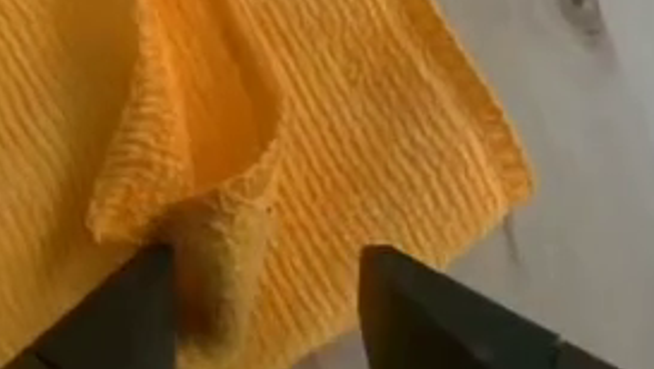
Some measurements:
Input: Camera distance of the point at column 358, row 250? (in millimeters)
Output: 124
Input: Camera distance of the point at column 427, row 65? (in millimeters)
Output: 130
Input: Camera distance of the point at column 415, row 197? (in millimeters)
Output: 126
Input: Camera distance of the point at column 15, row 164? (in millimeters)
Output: 112
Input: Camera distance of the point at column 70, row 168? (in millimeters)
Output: 114
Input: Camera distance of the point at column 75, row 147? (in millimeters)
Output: 114
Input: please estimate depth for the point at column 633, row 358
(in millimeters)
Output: 147
